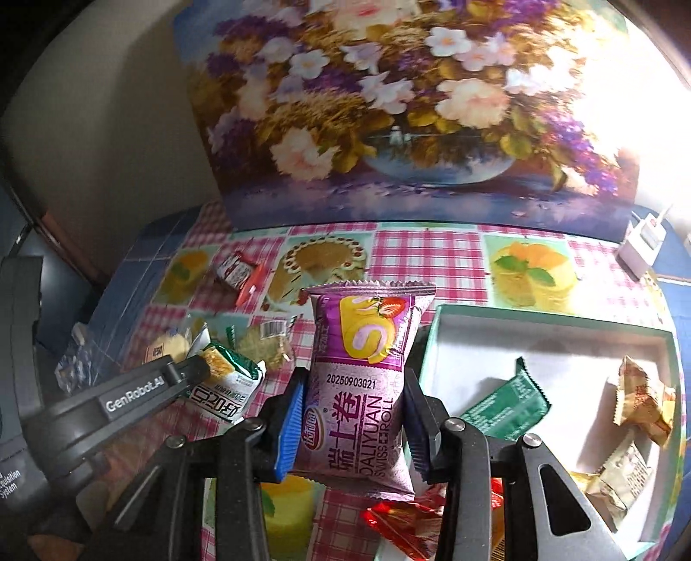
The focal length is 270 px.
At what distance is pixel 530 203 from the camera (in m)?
0.239

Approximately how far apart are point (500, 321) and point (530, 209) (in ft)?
0.519

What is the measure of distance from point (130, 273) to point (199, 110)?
405 millimetres

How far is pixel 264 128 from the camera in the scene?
0.851 feet

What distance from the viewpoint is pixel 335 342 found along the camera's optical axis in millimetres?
106

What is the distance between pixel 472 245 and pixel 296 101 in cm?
25.7

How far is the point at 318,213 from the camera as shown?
331 mm

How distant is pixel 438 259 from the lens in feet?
0.876

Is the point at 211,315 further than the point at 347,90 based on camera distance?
Yes

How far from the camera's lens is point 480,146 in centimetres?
21.8

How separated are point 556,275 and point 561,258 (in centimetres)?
3.0

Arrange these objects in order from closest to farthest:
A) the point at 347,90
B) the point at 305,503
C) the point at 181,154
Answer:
1. the point at 305,503
2. the point at 347,90
3. the point at 181,154

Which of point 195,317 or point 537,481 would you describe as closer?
point 537,481

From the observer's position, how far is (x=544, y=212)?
0.238 metres

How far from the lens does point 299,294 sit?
28.5 centimetres

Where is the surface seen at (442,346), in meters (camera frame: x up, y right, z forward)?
(-0.036, 0.079, 0.215)

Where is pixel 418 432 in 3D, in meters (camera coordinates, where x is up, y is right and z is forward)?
(-0.043, 0.023, 0.079)

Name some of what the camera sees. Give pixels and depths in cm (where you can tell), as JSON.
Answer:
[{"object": "purple cake-roll packet", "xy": [361, 389], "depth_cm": 9.6}, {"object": "box", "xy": [436, 345]}]
